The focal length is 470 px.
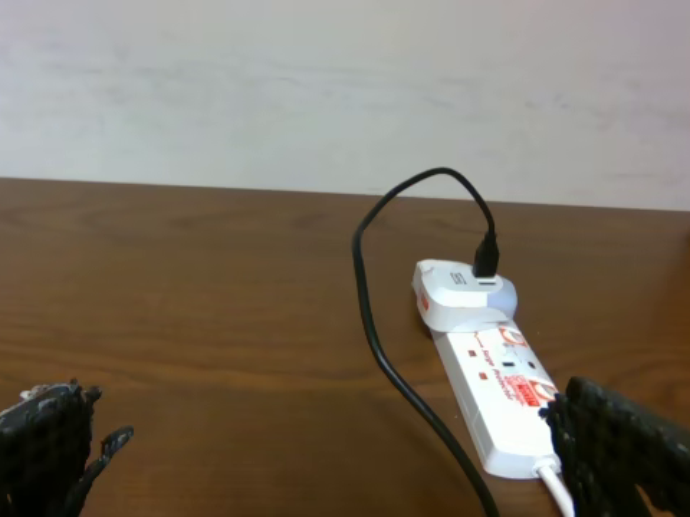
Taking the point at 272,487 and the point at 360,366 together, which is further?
the point at 360,366

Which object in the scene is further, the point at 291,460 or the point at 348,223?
the point at 348,223

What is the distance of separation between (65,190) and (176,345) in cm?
34.6

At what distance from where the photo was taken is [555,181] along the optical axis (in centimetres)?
65.7

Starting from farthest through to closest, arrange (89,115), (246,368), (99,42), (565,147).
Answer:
(565,147) > (89,115) > (99,42) > (246,368)

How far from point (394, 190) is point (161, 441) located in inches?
17.53

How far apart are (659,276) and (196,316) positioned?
0.485m

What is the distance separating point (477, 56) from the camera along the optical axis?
22.17 inches

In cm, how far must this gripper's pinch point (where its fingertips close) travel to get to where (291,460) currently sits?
20.6

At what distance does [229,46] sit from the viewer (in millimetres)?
528

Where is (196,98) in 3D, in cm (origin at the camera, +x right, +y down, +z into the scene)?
(-18.1, -19.4, 55.3)

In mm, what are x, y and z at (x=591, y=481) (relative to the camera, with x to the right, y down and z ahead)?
(42, 38, 81)

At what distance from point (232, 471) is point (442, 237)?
14.44 inches

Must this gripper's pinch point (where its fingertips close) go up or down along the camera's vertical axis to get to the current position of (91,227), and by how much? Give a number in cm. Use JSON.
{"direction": "up", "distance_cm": 6.8}

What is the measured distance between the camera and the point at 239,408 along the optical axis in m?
0.307

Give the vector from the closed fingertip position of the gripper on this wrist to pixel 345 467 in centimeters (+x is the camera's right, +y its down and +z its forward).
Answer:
(0.7, 9.1, 18.5)

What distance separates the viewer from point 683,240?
61.1 cm

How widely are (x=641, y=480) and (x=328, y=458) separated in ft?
0.783

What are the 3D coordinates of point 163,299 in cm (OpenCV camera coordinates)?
(-16.0, 3.6, 39.9)

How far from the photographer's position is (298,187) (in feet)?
2.052

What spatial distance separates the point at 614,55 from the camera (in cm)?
57.8

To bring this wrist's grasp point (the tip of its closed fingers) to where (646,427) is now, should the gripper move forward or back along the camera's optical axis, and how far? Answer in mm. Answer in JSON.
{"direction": "back", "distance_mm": 21}

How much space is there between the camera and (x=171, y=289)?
413 mm

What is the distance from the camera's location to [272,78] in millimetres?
551

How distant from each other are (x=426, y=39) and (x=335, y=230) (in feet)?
0.810

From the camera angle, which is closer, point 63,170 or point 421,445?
point 421,445

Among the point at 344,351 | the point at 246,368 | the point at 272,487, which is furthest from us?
the point at 344,351
